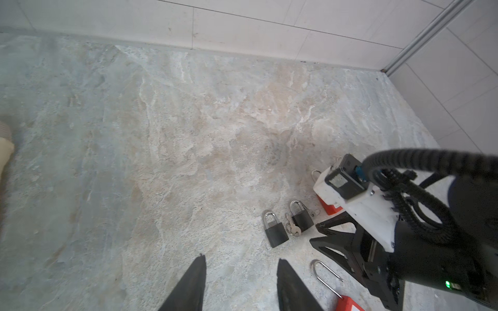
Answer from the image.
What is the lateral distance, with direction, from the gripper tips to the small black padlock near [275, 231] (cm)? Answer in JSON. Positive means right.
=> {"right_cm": 6}
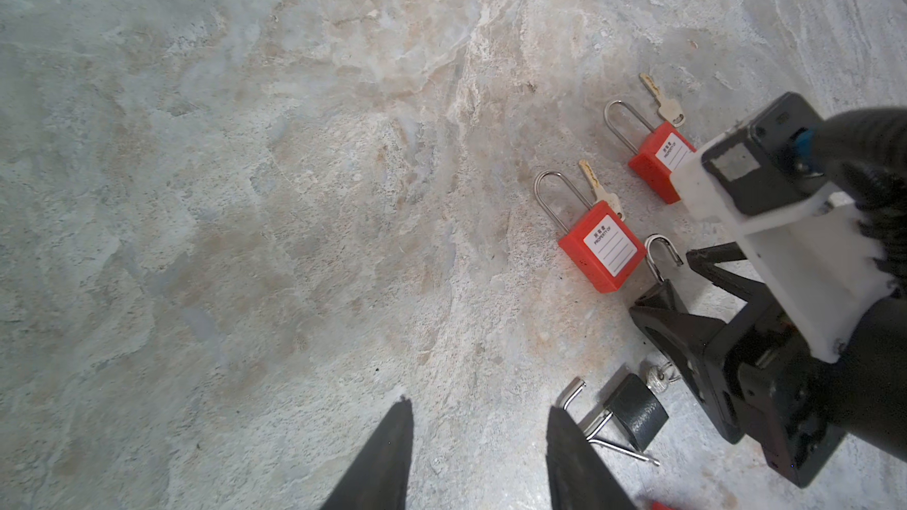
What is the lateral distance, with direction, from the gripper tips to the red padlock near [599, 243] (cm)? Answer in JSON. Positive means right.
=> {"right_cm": 8}
